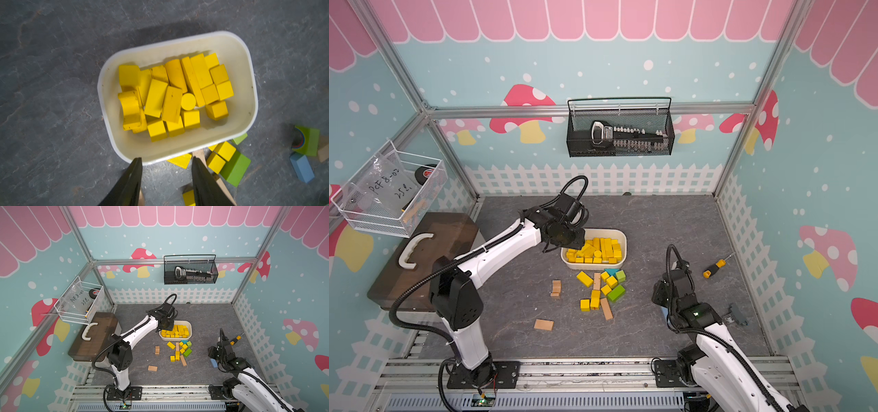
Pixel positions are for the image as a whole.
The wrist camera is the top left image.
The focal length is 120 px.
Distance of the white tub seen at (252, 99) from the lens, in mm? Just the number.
196
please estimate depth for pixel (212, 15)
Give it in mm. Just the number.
247
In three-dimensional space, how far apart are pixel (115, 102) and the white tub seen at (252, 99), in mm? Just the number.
235
